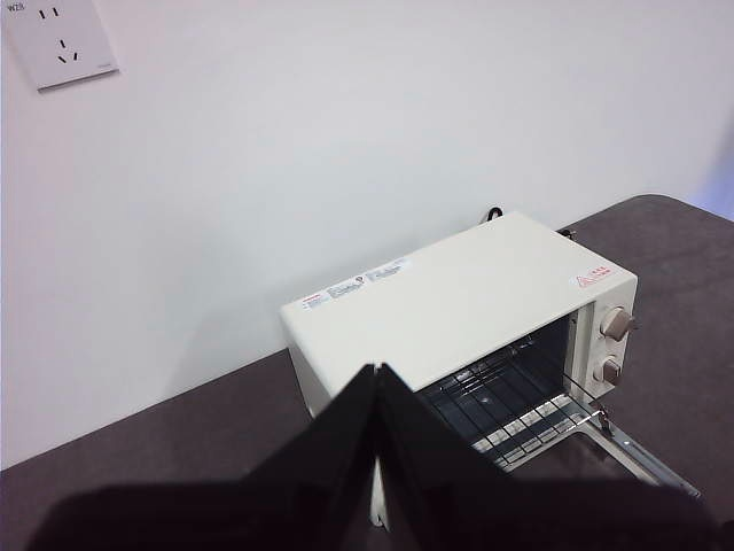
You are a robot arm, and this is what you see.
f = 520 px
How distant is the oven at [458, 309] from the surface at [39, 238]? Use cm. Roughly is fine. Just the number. 50
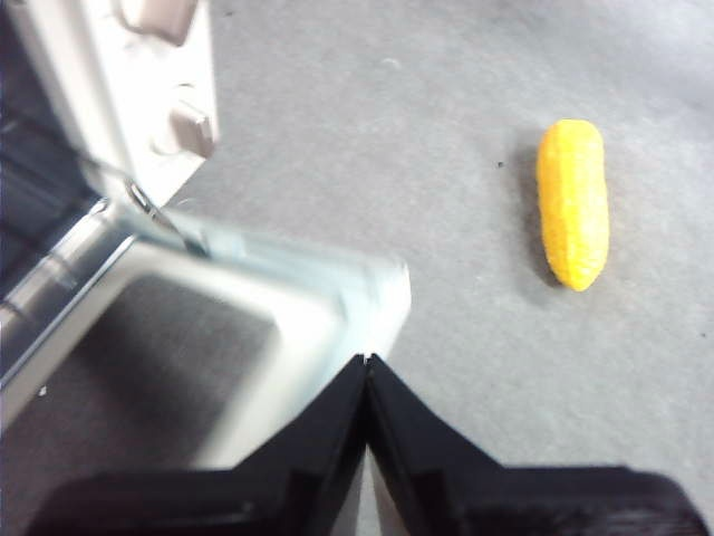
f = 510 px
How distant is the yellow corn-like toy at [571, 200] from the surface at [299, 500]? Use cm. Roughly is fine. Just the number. 32
